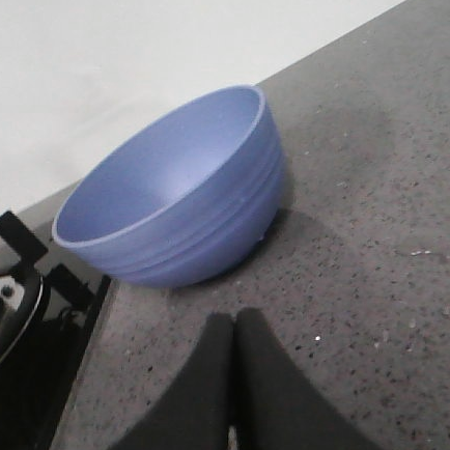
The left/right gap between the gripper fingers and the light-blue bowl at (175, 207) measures 1 inch left.
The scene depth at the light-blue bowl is 9 inches.
